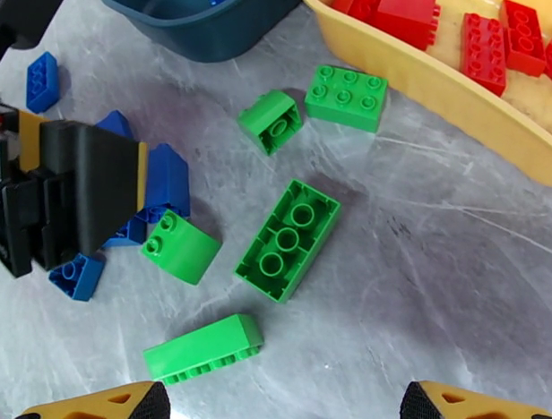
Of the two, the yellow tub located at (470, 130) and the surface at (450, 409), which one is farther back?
the yellow tub located at (470, 130)
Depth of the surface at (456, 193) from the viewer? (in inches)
8.5 in
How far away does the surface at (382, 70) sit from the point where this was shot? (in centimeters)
22.0 cm
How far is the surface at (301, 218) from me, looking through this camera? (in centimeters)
21.5 cm
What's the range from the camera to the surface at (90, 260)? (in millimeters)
233 mm
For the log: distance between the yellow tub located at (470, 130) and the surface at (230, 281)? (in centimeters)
17.7 cm
